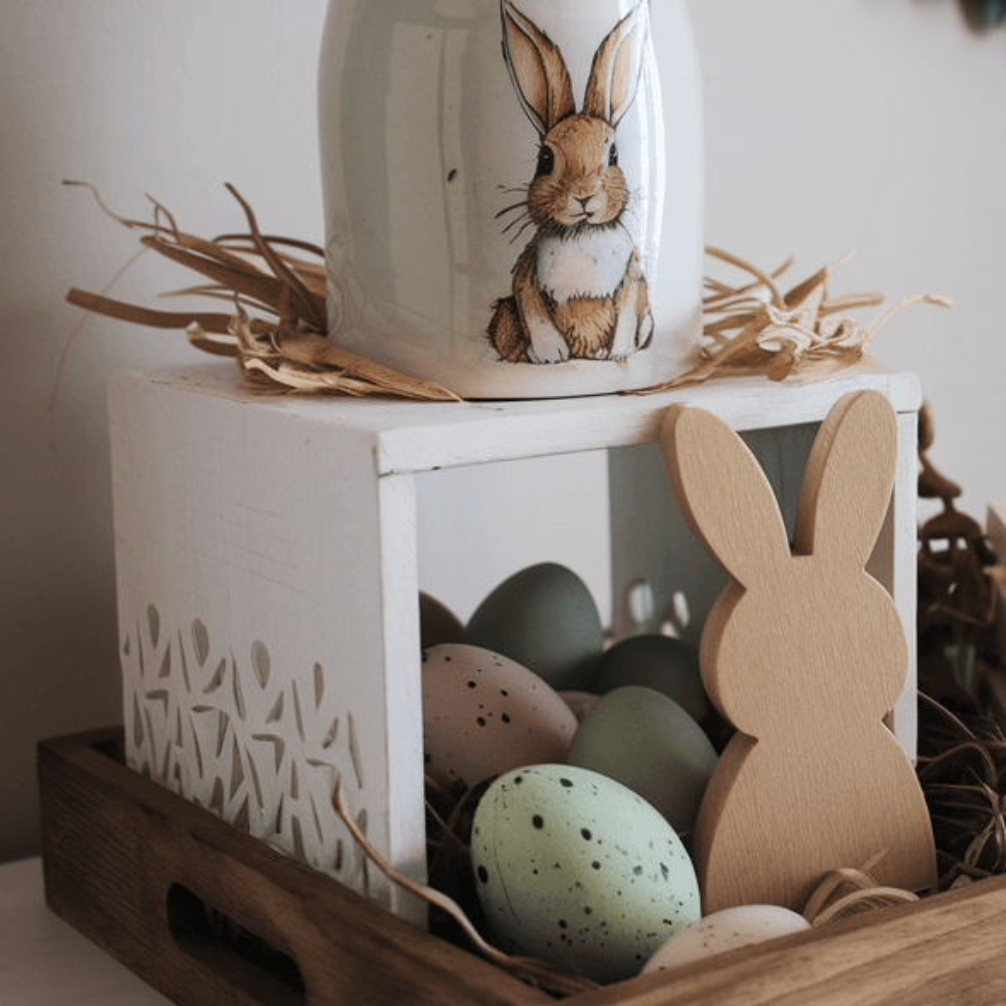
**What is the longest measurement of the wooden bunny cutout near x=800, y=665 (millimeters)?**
I make the wooden bunny cutout near x=800, y=665 about 142 mm.

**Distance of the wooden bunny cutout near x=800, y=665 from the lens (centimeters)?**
Somewhere near 72.4 cm.

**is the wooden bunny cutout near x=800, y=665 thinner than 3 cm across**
No

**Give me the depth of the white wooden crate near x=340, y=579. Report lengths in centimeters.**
Somewhere near 69.3 cm.

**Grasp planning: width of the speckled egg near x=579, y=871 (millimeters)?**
My estimate is 52 mm.

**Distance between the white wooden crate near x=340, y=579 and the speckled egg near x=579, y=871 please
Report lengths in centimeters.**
I get 10.4 cm.

